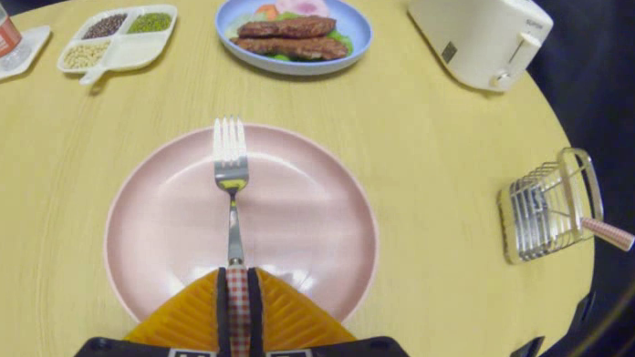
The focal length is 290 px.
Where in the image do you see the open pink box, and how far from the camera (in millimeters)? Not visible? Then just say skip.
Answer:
skip
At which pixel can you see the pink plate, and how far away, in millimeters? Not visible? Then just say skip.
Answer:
<166, 213>, 211 millimeters
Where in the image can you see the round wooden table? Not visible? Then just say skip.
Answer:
<20, 177>
